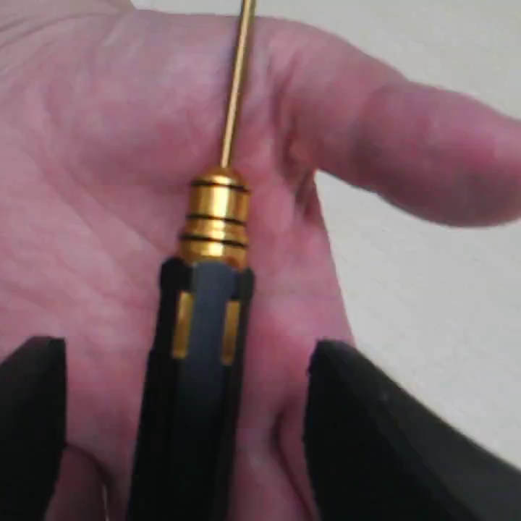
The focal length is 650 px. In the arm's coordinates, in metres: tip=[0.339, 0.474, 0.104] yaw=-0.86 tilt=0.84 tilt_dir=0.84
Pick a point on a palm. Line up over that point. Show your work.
Palm: pixel (58, 181)
Spot straight below the gripper: (186, 386)
Gap right in the picture: about -0.026 m
Gap up in the picture: about 0.041 m
Picture right, in the arm's axes = (cos(yaw), sin(yaw)) = (cos(-0.86), sin(-0.86)) = (0.652, -0.758)
Picture up, in the arm's axes = (-sin(yaw), cos(yaw)) = (0.758, 0.652)
Move = gap right * picture right + gap up * picture up = -0.026 * (0.652, -0.758) + 0.041 * (0.758, 0.652) = (0.014, 0.046) m
New position = tip + move = (0.339, 0.474) + (0.014, 0.046) = (0.353, 0.520) m
Length of the move = sqrt(0.014^2 + 0.046^2) = 0.048 m
Lined up before the move (within 0.02 m)? 0.048 >= 0.02, so no
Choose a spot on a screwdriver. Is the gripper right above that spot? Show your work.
Screwdriver: pixel (210, 218)
Spot straight below the gripper: (186, 386)
Gap right in the picture: about 0.006 m
Gap up in the picture: about 0.027 m
Picture right, in the arm's axes = (cos(yaw), sin(yaw)) = (cos(-0.86), sin(-0.86)) = (0.652, -0.758)
Picture up, in the arm's axes = (-sin(yaw), cos(yaw)) = (0.758, 0.652)
Move = gap right * picture right + gap up * picture up = 0.006 * (0.652, -0.758) + 0.027 * (0.758, 0.652) = (0.024, 0.013) m
New position = tip + move = (0.339, 0.474) + (0.024, 0.013) = (0.363, 0.487) m
Length of the move = sqrt(0.024^2 + 0.013^2) = 0.027 m
Lined up (within 0.02 m)? 0.027 >= 0.02, so no
